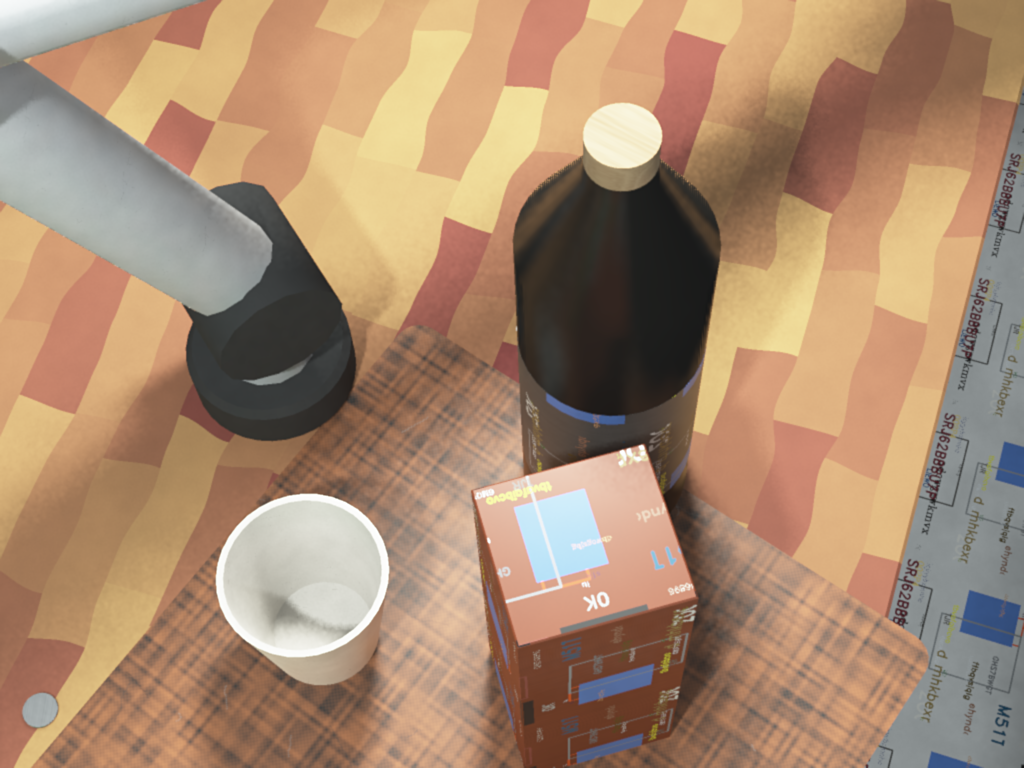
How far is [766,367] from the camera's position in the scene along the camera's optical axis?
3.173 feet

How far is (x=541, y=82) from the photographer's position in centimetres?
105.8

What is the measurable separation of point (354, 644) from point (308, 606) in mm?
84

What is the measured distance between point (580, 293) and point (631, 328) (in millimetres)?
26

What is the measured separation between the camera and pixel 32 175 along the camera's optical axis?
2.257ft

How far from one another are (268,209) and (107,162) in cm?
16.4

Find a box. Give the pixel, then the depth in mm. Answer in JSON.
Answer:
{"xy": [584, 606], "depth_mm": 690}

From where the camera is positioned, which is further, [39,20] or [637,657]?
[637,657]

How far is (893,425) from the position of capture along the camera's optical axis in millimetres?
949

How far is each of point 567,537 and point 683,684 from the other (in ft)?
0.705

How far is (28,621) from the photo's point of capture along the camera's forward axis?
911mm

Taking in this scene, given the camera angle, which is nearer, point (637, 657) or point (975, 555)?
point (637, 657)

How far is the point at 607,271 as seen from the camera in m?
0.698

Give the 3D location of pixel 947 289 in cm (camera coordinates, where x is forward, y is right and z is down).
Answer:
(98.7, 24.7, -5.4)

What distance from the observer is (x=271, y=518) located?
85.0 cm

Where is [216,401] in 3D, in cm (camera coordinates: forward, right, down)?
(92.9, -15.8, 0.9)

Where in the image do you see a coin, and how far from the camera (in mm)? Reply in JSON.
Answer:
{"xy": [40, 710], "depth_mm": 887}

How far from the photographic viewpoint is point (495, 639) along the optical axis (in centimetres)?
82.1

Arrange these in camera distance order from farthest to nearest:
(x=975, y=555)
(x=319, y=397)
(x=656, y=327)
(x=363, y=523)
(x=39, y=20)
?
(x=975, y=555), (x=319, y=397), (x=363, y=523), (x=656, y=327), (x=39, y=20)
